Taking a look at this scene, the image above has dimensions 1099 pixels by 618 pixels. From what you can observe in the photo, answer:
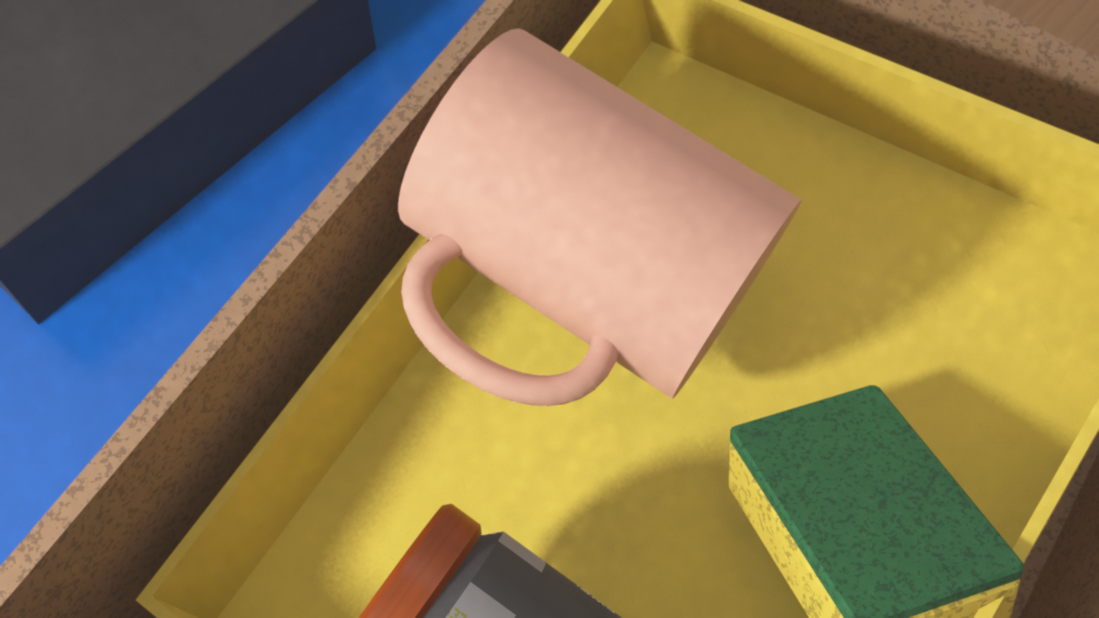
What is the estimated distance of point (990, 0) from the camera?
1544 millimetres

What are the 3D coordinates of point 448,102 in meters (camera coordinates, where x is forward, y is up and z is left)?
(0.395, 0.067, 0.033)

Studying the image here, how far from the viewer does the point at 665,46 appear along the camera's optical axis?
1.739 feet

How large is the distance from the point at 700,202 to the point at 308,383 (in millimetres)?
157

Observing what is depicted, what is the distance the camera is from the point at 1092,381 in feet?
1.407

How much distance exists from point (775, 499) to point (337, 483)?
0.581 feet

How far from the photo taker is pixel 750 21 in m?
0.474

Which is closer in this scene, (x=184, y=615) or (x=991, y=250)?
(x=184, y=615)

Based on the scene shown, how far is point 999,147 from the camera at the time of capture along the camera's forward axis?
445 millimetres

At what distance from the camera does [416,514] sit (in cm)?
46.0

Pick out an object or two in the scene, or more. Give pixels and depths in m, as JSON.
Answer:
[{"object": "mug", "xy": [582, 221], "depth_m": 0.387}]

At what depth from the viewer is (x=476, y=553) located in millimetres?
360

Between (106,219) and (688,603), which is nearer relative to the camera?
(688,603)

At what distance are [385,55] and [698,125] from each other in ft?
0.578

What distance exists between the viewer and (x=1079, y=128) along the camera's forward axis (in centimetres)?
48.1

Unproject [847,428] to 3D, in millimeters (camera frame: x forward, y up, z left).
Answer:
(402, -39, -98)

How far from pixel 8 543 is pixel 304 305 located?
16.8cm

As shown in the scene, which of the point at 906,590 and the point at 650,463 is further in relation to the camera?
the point at 650,463
